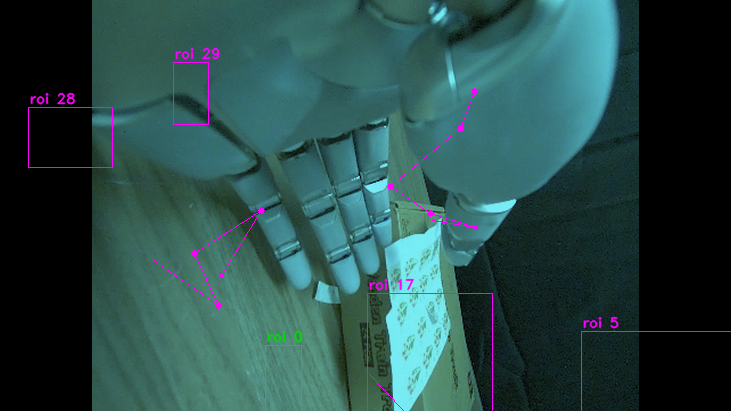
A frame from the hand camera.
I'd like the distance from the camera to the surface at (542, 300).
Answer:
Around 18 inches
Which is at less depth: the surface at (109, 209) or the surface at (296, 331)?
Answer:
The surface at (109, 209)
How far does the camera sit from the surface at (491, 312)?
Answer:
Around 20 inches
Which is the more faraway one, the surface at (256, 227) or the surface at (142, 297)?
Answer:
The surface at (256, 227)
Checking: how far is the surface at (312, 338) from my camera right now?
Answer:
Around 8 inches
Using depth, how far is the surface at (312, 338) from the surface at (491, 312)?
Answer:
Around 18 inches
